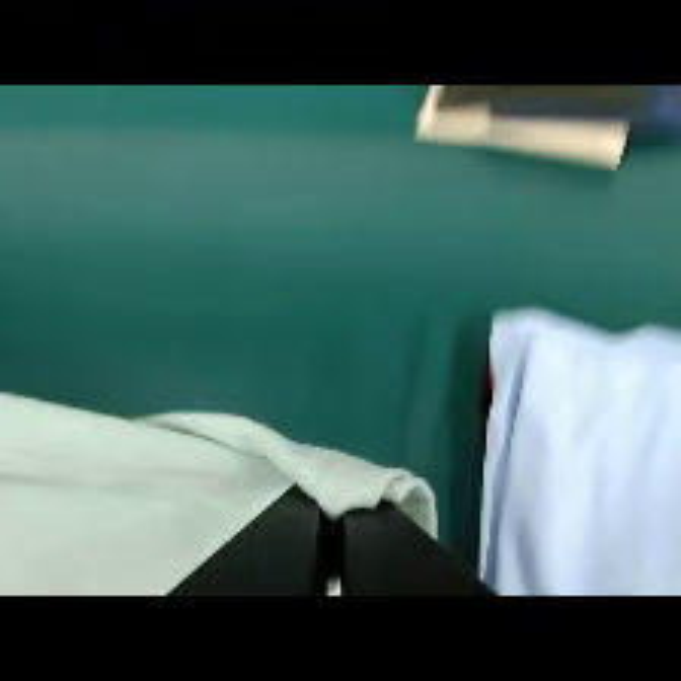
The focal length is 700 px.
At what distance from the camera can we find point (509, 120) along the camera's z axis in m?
0.582

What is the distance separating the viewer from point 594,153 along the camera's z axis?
0.568m

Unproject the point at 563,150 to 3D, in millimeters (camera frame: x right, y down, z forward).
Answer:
(220, -188, 574)

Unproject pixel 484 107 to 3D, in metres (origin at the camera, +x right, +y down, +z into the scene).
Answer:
(0.158, -0.227, 0.585)

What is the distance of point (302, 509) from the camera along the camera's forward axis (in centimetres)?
13.9

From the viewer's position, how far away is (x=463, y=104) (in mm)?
589

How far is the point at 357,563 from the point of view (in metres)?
0.121

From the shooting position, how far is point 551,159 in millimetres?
578

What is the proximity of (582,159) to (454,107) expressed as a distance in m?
0.113

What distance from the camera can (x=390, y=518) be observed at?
13.4cm

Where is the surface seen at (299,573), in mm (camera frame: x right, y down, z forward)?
(1, 33, 116)

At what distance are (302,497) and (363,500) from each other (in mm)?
13

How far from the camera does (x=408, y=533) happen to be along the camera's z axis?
126 millimetres

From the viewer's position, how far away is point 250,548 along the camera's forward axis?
0.120m
